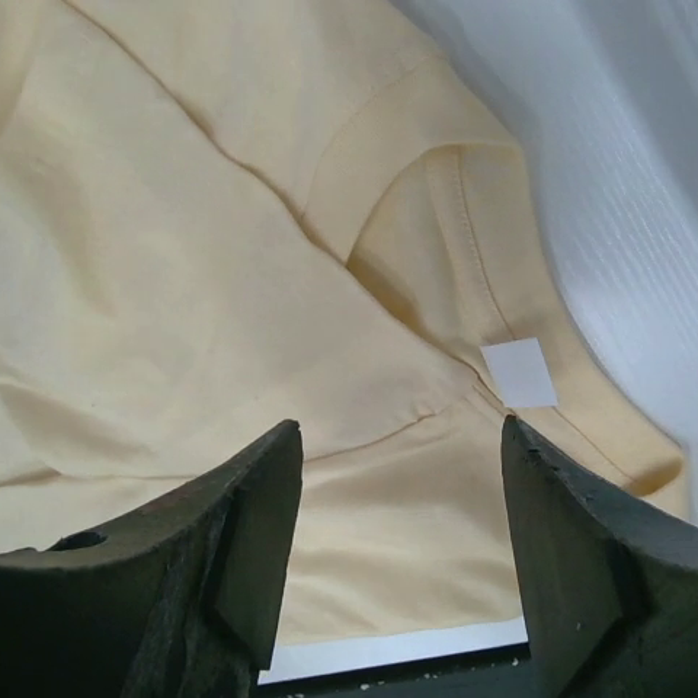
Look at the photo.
Prompt: Moving sideways at a steady speed, the white label @ column 519, row 372 would exit the picture quickest by heading which way, left or right?
Response: right

Prompt: If someone blew on the white label @ column 519, row 372 from the side facing the middle of the photo, which way would it drift in the image, left or right?
Response: right

Prompt: To group a napkin with the shirt @ column 169, row 291, which side of the photo, left or right, should it be placed on?
Response: left

